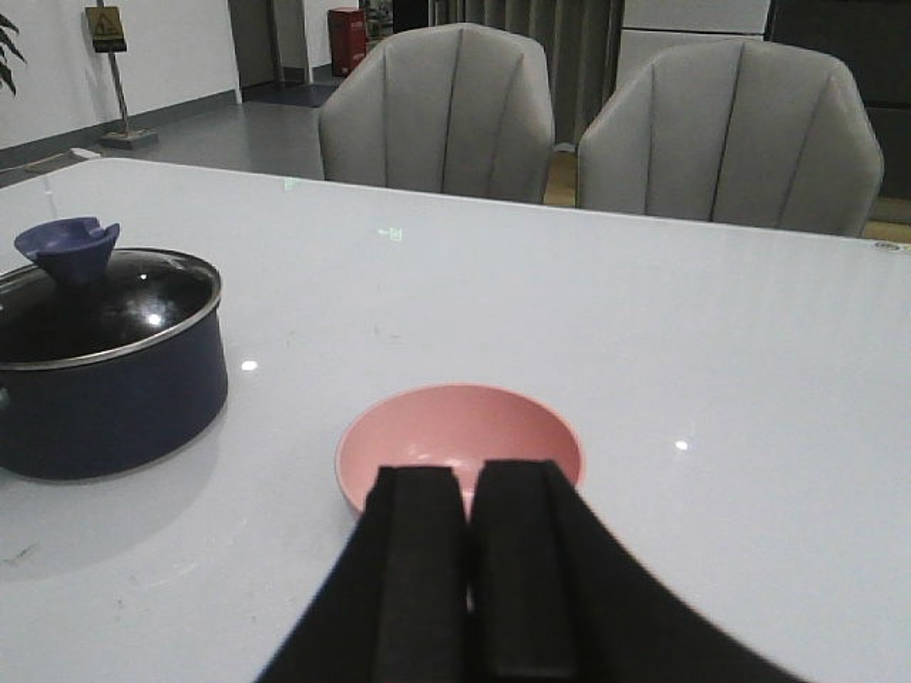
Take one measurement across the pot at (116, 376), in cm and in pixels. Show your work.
Physical size: about 15.7 cm
Edge pixels: (113, 225), (113, 471)
Apparent size = 471 - 225 = 246 px
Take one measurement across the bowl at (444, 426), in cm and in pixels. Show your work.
Physical size: about 13.4 cm
Edge pixels: (337, 449), (579, 445)
Apparent size = sqrt((579 - 337)^2 + (449 - 445)^2) = 242 px
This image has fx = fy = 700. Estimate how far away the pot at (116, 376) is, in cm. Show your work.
Distance = focal length * physical size / apparent size = 700 * 15.7 / 246 = 44.7 cm
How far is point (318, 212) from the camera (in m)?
0.903
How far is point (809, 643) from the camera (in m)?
0.345
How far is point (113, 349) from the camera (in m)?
0.413
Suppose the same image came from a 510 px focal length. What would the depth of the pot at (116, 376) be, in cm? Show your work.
Distance = focal length * physical size / apparent size = 510 * 15.7 / 246 = 32.5 cm
